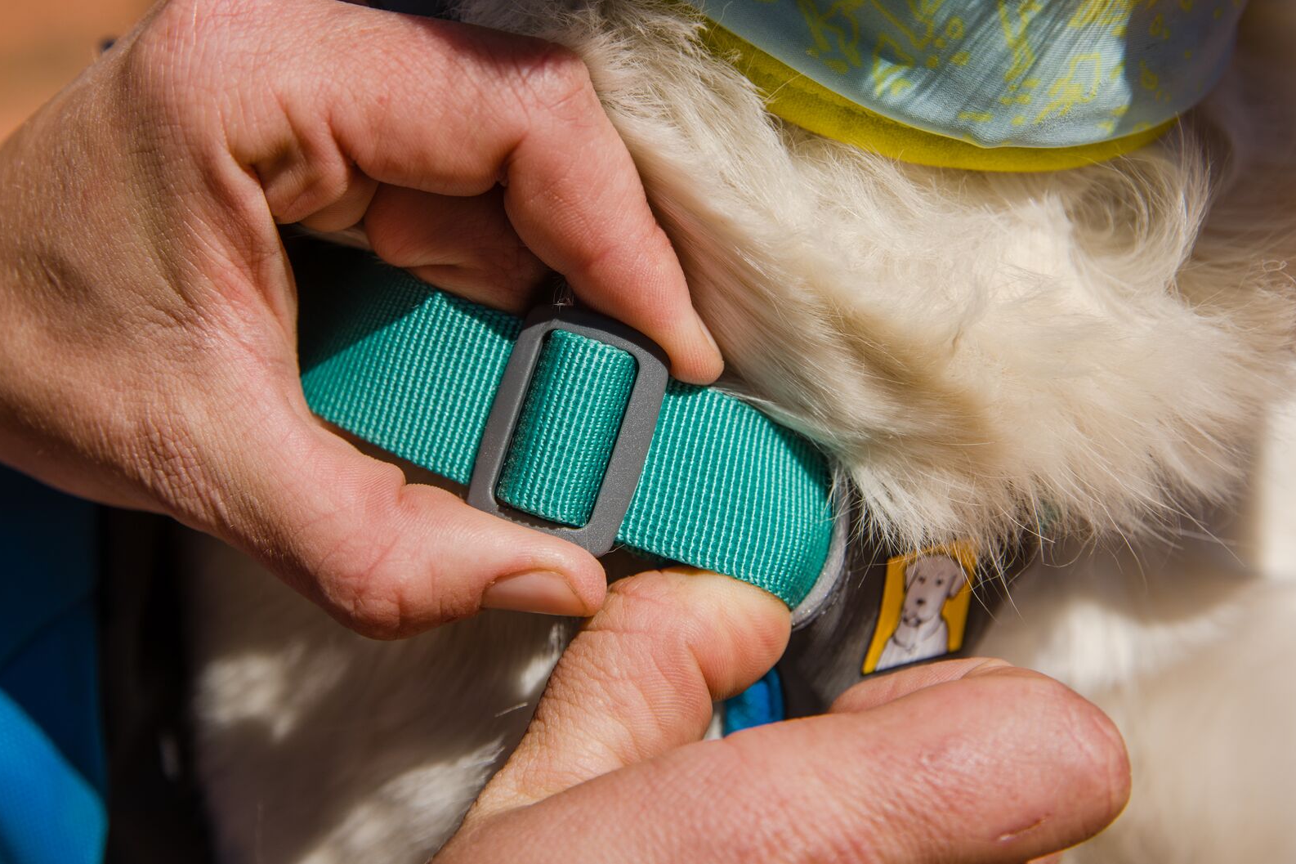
I'm curious how wide the label patch is. I need it in centimetres.
Approximately 1.4 centimeters.
longest dimension the label patch
I need it in centimetres.
2.4 centimeters.
What's the minimum gripper opening that fits around the gray plastic slider buckle at <623, 440>, in centimetres?
Around 2.2 centimeters, I'd say.
